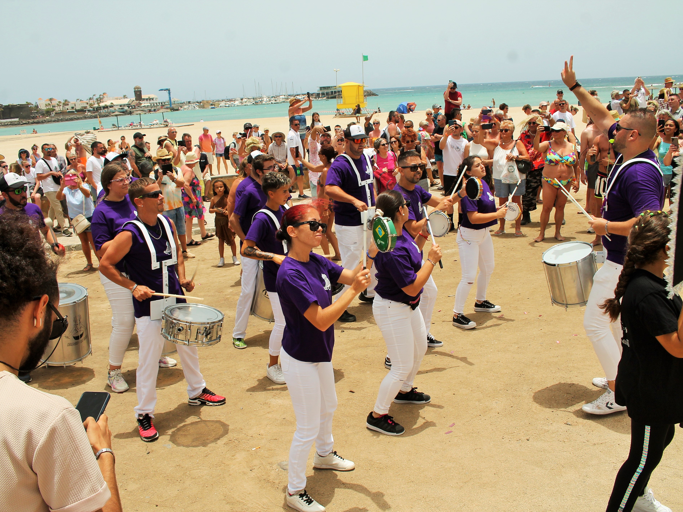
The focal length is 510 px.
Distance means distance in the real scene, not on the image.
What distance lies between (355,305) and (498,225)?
4910 mm

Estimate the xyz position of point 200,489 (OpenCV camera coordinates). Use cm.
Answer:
(-109, 180, 396)

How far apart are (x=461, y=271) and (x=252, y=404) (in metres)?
4.33

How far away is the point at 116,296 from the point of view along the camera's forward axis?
5.47 m

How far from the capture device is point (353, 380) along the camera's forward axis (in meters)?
5.57

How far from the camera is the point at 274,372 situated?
18.6ft

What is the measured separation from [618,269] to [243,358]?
13.9 ft

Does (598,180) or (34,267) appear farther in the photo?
(598,180)

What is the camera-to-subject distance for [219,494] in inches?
153

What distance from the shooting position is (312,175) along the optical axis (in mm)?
13445

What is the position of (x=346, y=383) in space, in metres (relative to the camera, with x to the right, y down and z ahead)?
(0.06, 1.37, 5.50)

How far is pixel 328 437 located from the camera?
3975mm

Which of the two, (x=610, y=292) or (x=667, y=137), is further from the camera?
(x=667, y=137)

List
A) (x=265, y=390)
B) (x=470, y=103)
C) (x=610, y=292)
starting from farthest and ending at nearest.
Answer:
(x=470, y=103), (x=265, y=390), (x=610, y=292)

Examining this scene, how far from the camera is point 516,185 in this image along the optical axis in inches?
395

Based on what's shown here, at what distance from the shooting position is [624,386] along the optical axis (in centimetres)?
300

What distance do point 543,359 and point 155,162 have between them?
33.9 ft

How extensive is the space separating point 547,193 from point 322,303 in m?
7.98

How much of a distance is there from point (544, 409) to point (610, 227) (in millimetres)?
1742

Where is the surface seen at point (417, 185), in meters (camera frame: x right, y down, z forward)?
(0.91, -0.84, 6.13)

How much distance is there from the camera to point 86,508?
5.26ft

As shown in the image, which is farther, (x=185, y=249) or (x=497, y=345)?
(x=185, y=249)

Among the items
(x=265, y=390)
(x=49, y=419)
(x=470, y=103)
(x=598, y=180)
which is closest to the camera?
(x=49, y=419)
